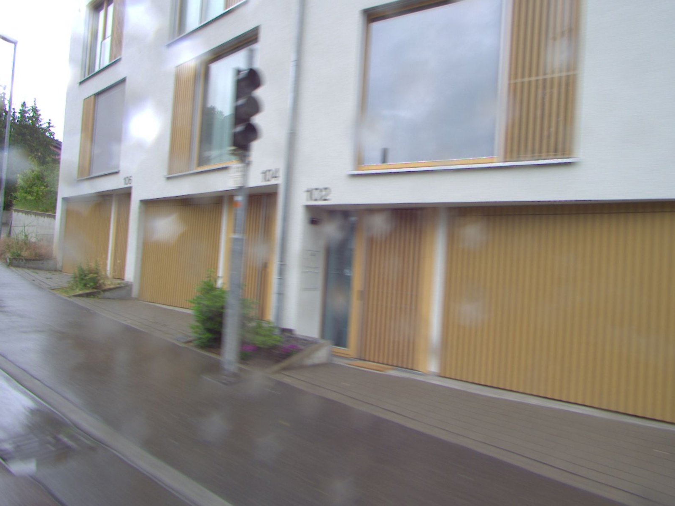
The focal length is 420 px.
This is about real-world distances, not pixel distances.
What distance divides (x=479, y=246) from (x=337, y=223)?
2.23 meters

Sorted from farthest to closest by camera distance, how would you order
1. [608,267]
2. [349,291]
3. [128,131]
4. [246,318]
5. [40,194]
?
[40,194]
[128,131]
[349,291]
[246,318]
[608,267]

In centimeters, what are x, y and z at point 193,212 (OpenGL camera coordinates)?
(-306, 83, -906)

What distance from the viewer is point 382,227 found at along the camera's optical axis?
250 inches

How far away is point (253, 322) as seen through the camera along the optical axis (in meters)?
4.44

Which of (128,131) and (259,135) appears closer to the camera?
(259,135)

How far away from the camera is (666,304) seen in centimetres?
426

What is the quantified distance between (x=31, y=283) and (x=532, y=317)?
35.8 feet

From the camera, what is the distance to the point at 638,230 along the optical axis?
4.44 meters

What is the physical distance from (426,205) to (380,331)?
6.20 feet

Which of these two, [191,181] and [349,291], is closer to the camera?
[349,291]

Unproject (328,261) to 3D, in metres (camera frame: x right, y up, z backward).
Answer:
(-0.14, -0.12, -6.41)

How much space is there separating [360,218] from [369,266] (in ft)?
3.40

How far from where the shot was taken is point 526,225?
16.8 ft

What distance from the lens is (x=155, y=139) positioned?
9793mm

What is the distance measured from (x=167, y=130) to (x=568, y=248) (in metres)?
8.32

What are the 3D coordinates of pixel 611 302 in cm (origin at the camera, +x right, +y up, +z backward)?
(310, -54, -454)

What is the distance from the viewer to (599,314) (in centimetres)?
461

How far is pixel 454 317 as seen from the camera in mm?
5560

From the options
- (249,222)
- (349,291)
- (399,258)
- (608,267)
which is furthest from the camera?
(249,222)

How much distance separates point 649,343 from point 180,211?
8622mm

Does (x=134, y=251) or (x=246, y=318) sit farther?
(x=134, y=251)

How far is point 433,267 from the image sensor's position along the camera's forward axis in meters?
5.79
